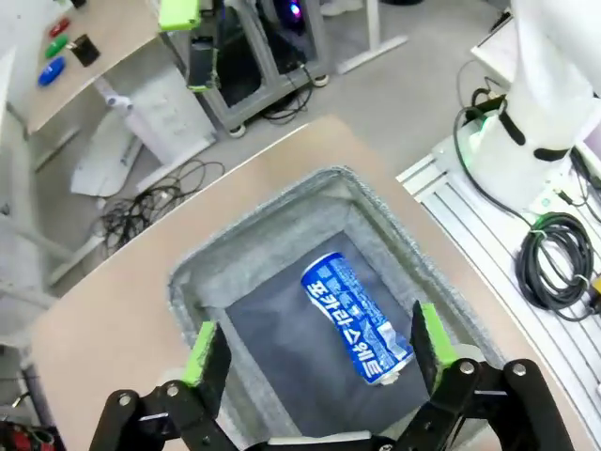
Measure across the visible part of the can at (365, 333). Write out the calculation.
Actual span ≈ 13.5 cm
Edges: (312, 262), (398, 377)
Span in pixels = sqrt((398 - 312)^2 + (377 - 262)^2) = 144 px
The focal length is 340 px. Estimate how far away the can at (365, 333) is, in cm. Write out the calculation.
Depth = focal length * actual span / span in pixels = 340 * 13.5 / 144 = 31.9 cm
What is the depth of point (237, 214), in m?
0.43
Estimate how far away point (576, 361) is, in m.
0.38
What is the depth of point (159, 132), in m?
1.30
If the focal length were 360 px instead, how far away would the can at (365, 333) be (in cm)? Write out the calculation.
Depth = focal length * actual span / span in pixels = 360 * 13.5 / 144 = 33.8 cm
